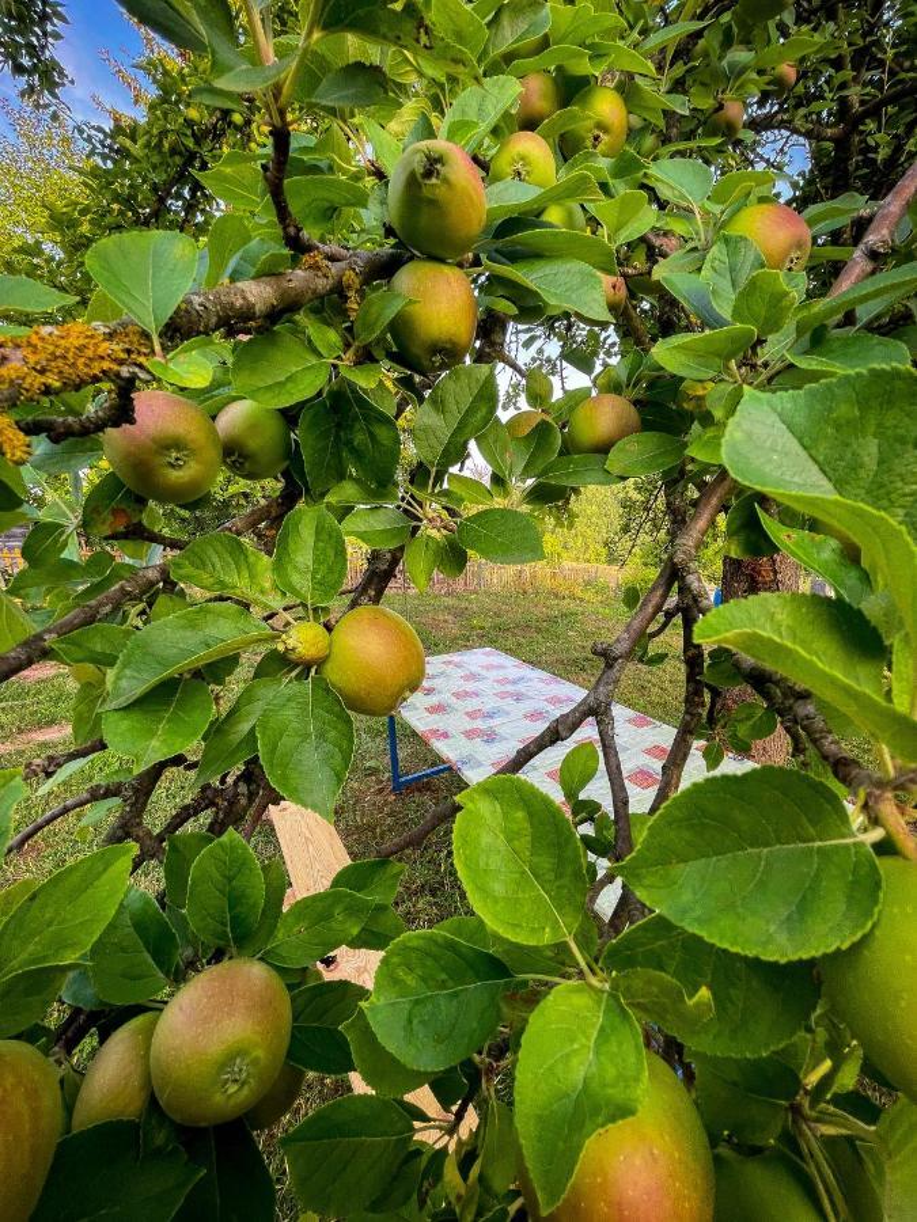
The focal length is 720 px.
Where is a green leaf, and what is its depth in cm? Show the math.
Pixel: (760, 865)
Endpoints: (640, 843), (879, 890)
Apparent size = √((879 - 640)² + (890 - 843)²) = 244 px
Actual size ≈ 8.0 cm
Distance from the camera = focal length × actual size / apparent size = 720 × 8.0 / 244 = 23.6 cm
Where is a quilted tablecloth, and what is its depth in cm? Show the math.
Pixel: (516, 712)
Endpoints: (419, 690), (750, 766)
Apparent size = √((750 - 419)² + (766 - 690)²) = 340 px
Actual size ≈ 84.0 cm
Distance from the camera = focal length × actual size / apparent size = 720 × 84.0 / 340 = 177.9 cm
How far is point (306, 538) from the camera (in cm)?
37.2
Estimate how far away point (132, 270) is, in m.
0.336
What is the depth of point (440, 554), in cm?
46.6
